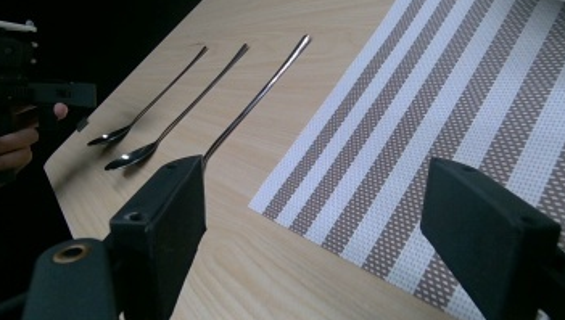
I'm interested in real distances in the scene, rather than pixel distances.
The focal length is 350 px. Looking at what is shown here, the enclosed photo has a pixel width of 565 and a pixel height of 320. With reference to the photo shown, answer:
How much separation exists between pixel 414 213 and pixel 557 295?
0.08 meters

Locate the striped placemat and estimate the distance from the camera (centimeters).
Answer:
(461, 121), 15.5 centimeters

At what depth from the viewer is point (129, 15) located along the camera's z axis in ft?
3.64

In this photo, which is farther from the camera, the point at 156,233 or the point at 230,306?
the point at 230,306

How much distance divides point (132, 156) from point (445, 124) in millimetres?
268

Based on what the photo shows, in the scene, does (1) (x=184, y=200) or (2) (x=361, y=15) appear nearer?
(1) (x=184, y=200)

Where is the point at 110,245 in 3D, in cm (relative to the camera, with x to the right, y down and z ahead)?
(-3.4, 1.7, 6.9)

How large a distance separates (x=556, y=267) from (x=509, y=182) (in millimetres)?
67

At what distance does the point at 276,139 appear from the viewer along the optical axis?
0.23 metres

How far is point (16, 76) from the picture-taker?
352 millimetres

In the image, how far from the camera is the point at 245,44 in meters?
0.36

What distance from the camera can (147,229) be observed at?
0.215 feet

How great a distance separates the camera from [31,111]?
37.9 centimetres

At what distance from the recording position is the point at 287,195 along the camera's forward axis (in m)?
0.19

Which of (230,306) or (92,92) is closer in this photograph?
(230,306)

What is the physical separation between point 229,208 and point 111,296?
0.509 ft

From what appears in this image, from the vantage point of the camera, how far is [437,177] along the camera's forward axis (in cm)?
9.5

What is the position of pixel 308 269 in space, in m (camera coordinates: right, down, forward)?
(0.011, 0.047, 0.152)
